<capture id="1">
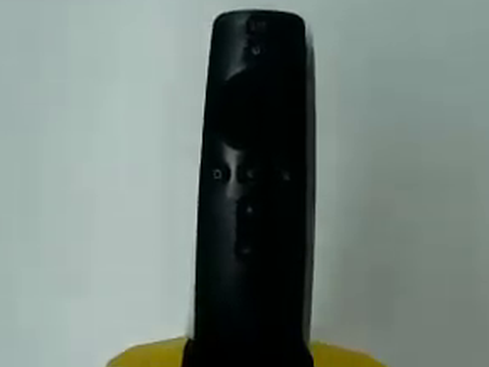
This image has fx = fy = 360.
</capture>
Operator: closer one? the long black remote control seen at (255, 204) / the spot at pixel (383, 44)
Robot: the long black remote control seen at (255, 204)
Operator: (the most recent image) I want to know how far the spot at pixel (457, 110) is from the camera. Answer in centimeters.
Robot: approx. 13.7 centimeters
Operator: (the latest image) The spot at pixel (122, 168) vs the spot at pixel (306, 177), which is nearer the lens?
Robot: the spot at pixel (306, 177)
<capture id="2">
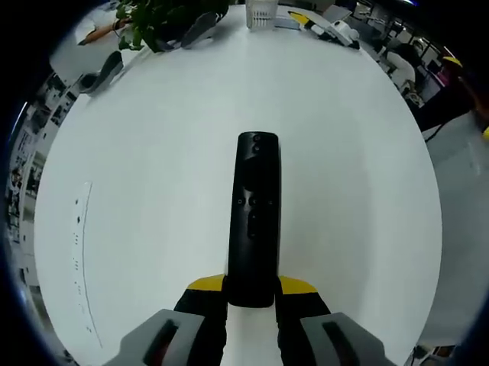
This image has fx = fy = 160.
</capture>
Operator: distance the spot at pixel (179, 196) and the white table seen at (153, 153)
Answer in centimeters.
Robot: approx. 6.8 centimeters
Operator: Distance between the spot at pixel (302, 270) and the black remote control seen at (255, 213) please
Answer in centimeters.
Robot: approx. 6.7 centimeters
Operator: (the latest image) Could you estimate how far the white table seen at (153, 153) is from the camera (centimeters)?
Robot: approx. 15.4 centimeters
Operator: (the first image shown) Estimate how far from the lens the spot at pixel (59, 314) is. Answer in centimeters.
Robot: approx. 13.3 centimeters
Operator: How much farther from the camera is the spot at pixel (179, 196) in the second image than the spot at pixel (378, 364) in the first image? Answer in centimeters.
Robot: 5.8 centimeters
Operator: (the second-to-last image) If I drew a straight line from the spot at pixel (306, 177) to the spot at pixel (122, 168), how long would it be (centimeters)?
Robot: approx. 7.4 centimeters
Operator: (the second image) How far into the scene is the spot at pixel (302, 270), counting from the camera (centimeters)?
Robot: approx. 12.5 centimeters
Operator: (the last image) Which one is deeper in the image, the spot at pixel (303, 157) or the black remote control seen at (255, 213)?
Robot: the spot at pixel (303, 157)
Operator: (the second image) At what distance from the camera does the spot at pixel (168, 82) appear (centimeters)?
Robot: approx. 19.0 centimeters
